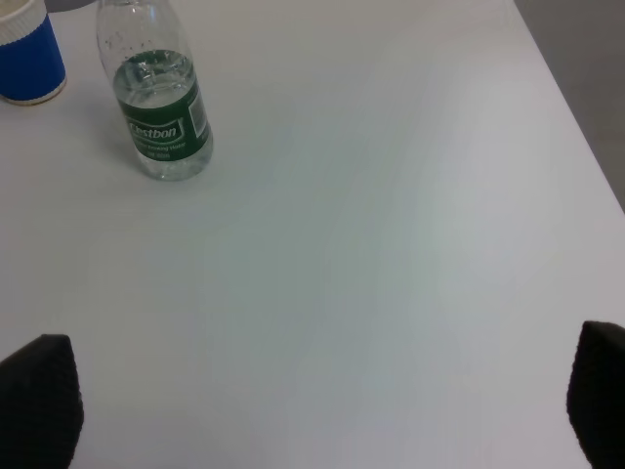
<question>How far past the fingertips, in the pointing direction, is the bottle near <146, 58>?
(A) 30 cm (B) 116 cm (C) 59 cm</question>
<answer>A</answer>
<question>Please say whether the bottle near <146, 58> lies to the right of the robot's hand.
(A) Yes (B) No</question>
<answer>B</answer>
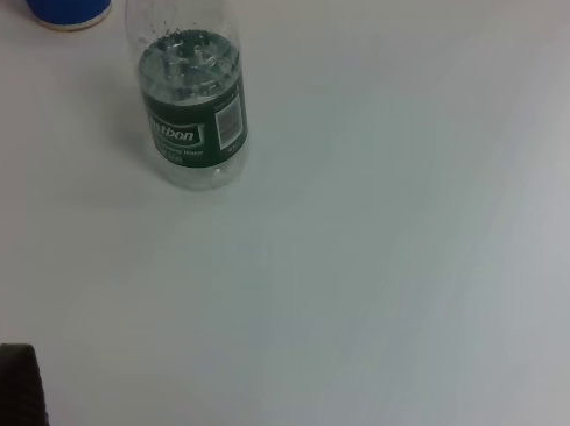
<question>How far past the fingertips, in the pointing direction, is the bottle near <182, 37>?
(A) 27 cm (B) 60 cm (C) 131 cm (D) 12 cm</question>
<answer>A</answer>
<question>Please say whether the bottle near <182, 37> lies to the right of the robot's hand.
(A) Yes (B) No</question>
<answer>B</answer>
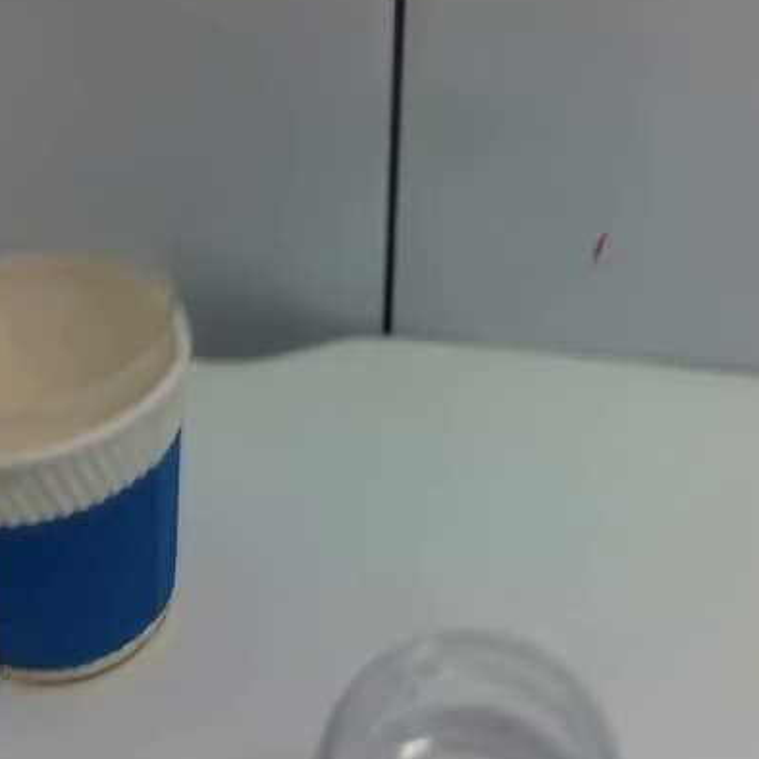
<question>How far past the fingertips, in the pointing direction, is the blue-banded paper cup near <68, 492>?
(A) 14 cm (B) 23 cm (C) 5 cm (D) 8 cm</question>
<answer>A</answer>
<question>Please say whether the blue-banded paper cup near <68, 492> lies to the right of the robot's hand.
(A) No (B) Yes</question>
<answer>A</answer>
